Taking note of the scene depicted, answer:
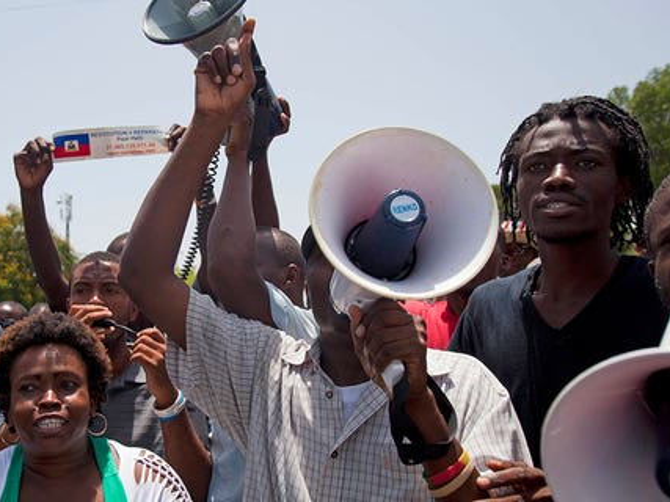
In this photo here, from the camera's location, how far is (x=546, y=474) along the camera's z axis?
1.37 metres

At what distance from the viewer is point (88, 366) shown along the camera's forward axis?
120 inches

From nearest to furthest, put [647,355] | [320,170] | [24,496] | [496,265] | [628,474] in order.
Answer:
1. [647,355]
2. [628,474]
3. [320,170]
4. [24,496]
5. [496,265]

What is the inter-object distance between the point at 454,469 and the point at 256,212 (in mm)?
2542

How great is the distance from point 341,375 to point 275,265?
4.74ft

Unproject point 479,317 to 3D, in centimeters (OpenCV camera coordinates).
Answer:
(45, 21, 264)

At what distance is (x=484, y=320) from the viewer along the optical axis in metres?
2.60

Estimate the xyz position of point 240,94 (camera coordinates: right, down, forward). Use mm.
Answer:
(-237, -394, 2166)

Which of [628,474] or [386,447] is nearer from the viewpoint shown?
[628,474]

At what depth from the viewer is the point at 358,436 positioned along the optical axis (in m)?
2.20

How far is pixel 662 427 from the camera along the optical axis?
1347 millimetres

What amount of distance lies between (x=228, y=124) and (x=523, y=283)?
104cm

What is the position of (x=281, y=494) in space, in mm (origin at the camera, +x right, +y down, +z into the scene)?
(-134, 613, 2155)

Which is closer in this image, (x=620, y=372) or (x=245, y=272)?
(x=620, y=372)

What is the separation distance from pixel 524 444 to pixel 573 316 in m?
0.47

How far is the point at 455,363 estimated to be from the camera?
2.26m

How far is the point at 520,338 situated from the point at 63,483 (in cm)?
154

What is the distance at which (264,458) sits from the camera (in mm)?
2207

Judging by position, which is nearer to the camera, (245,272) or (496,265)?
(245,272)

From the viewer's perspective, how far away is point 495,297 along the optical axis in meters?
2.63

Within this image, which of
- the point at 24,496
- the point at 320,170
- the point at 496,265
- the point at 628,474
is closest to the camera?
the point at 628,474

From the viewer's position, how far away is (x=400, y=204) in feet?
6.22

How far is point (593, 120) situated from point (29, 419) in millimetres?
2017
